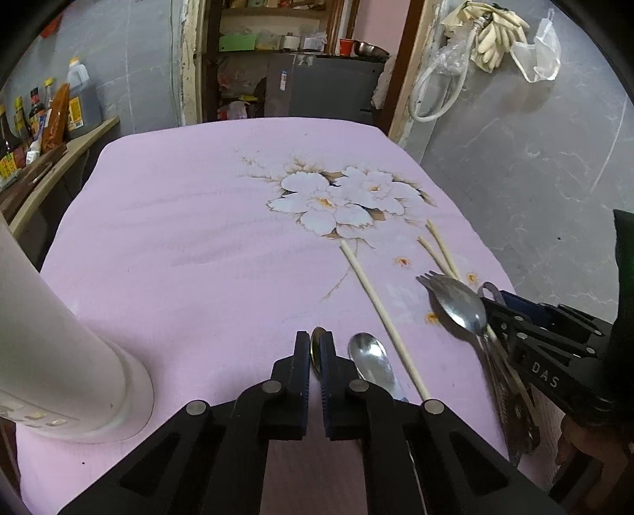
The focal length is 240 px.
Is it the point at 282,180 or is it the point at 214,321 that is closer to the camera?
the point at 214,321

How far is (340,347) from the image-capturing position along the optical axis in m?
0.133

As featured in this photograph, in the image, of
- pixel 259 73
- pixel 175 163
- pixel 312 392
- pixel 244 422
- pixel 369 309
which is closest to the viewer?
pixel 244 422

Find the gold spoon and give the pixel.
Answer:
(316, 349)

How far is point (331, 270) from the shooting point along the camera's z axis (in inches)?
6.58

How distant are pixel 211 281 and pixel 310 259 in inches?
2.71

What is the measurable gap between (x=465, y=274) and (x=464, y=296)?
4.6 cm

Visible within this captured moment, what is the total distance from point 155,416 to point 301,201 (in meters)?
0.202

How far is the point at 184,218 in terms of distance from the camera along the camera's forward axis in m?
0.181

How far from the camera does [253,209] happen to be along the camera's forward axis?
0.199 metres

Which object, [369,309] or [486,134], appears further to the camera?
[486,134]

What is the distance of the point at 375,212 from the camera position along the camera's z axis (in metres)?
0.220

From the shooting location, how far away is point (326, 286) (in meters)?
0.158

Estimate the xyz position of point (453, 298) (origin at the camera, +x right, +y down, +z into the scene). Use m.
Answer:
(0.098, 0.015, 0.149)

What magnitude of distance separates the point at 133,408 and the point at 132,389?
10 millimetres

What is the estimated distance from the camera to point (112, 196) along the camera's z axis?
186mm

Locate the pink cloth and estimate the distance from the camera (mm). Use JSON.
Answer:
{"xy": [178, 238], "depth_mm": 168}

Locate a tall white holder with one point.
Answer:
[60, 357]

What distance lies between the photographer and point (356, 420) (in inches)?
2.60

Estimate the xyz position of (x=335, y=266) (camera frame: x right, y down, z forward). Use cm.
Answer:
(1.6, -0.7, 17.0)
